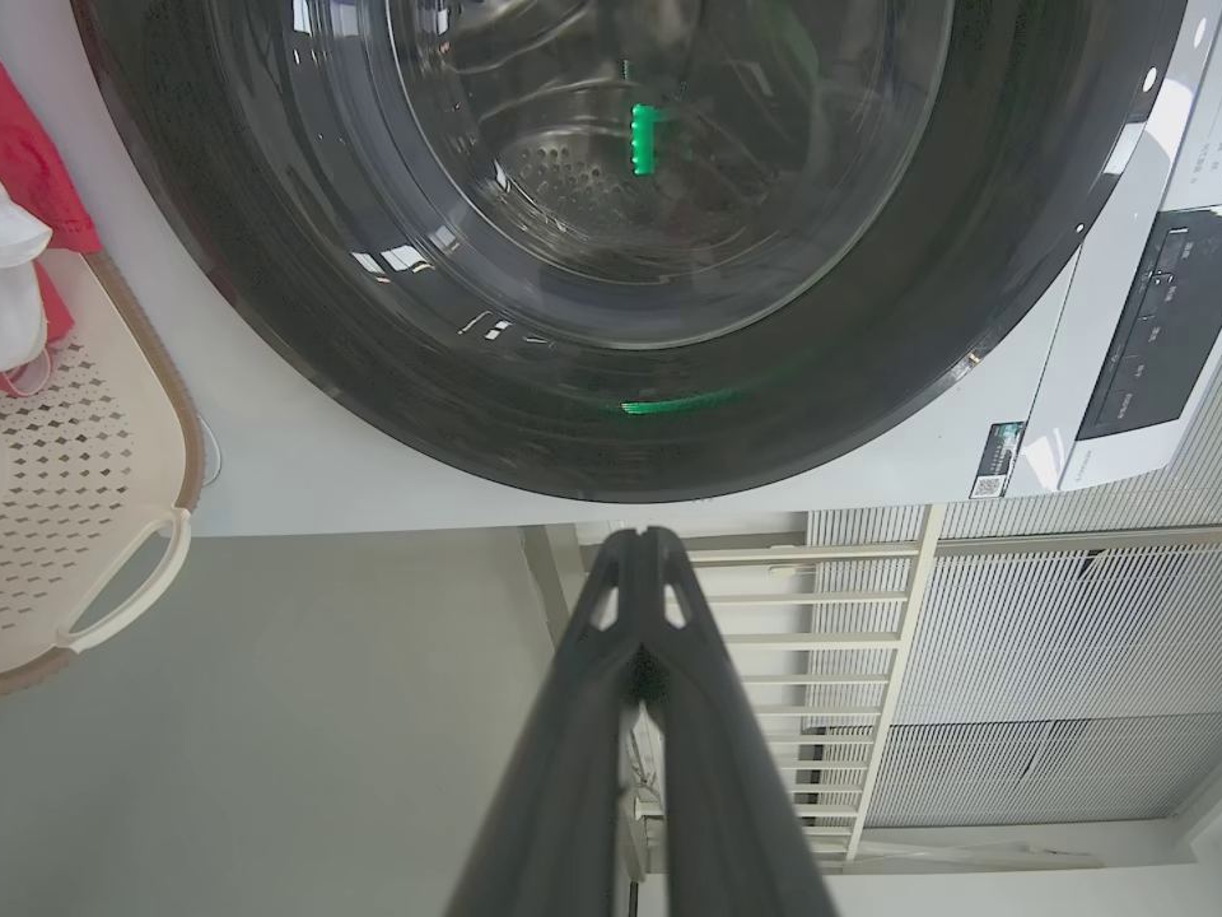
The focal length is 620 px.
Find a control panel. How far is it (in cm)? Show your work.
Position in the image: (1174, 320)
Endpoints: (1119, 433), (1218, 207)
Span in the image = √((1218 - 1119)² + (433 - 207)²) = 247 px
Real span ≈ 18.3 cm
Distance = focal length · real span / span in the image = 620 · 18.3 / 247 = 45.9 cm
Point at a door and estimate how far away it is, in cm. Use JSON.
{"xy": [651, 167], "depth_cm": 38.6}
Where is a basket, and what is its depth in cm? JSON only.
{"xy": [78, 510], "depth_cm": 42.6}
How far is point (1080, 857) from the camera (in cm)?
203.3
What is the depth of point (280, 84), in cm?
33.5
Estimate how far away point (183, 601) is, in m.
0.607
